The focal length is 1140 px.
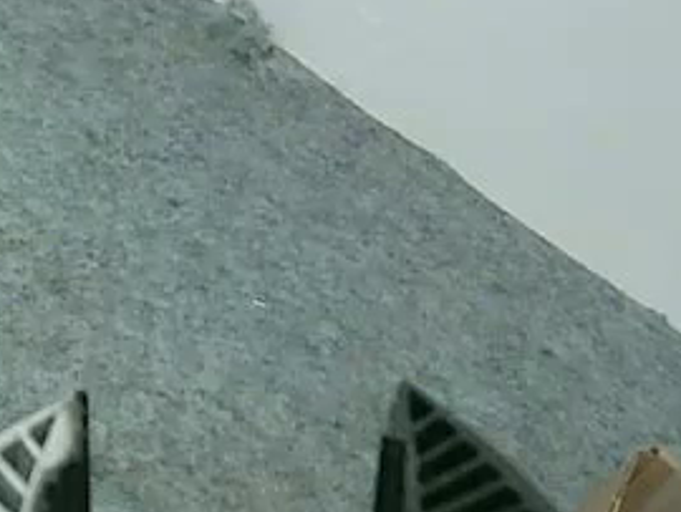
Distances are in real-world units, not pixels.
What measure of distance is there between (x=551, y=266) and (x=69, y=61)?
23.3cm

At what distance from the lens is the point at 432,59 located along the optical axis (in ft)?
1.821

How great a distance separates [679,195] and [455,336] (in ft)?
0.484

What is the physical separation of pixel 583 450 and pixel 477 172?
16.9cm

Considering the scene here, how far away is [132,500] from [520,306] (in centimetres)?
22.2

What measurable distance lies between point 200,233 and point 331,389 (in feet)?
0.259

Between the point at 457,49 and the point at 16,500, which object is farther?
the point at 457,49

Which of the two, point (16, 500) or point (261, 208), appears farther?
point (261, 208)

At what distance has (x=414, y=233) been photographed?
49.5 cm

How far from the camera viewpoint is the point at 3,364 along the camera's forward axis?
1.116 feet

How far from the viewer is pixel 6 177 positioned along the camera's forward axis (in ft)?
1.300

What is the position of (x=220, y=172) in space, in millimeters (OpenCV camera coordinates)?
(-49, -34, 460)

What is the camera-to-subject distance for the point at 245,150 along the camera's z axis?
18.86 inches

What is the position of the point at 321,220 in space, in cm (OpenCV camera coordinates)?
(-0.8, -1.5, 47.1)

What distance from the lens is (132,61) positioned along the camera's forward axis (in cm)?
48.4

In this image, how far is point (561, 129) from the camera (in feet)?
1.795

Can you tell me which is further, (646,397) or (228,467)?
(646,397)

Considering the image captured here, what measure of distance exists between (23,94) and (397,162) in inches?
6.95

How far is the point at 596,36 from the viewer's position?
20.76 inches

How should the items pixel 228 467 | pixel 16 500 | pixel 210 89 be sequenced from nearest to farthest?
pixel 16 500
pixel 228 467
pixel 210 89

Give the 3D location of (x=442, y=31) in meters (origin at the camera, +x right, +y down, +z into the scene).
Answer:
(0.048, -0.106, 0.549)

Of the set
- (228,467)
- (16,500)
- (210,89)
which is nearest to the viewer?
(16,500)

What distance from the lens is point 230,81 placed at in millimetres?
509
